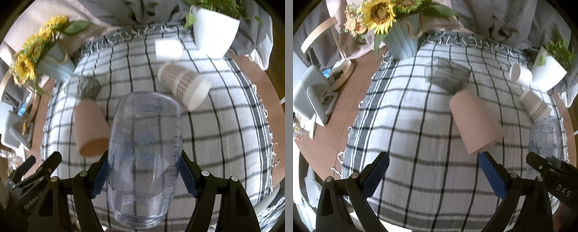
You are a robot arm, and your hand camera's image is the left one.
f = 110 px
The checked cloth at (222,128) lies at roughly 18 centimetres from the camera.
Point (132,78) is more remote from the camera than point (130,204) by 19 centimetres.
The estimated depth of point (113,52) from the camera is 33 centimetres.
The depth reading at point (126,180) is 8 centimetres.
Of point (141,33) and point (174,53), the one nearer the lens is point (174,53).
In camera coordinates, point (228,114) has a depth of 18 centimetres.
